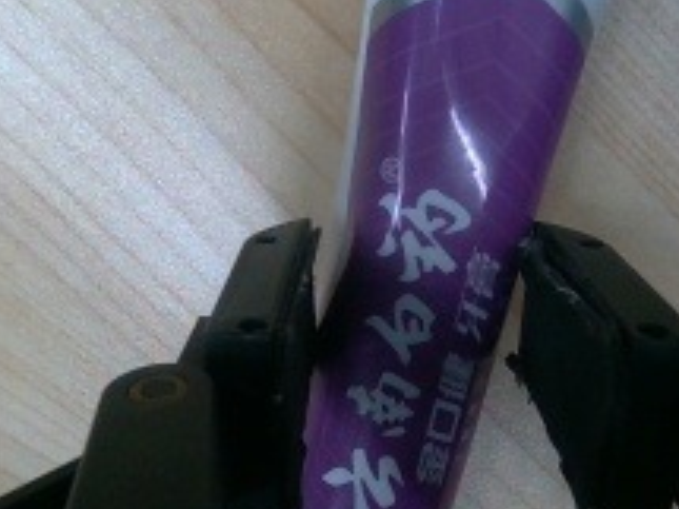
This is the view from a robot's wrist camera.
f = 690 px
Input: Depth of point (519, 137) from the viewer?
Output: 0.093 m
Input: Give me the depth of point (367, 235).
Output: 0.097 m
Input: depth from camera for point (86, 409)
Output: 0.134 m
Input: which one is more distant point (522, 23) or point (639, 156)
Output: Point (639, 156)
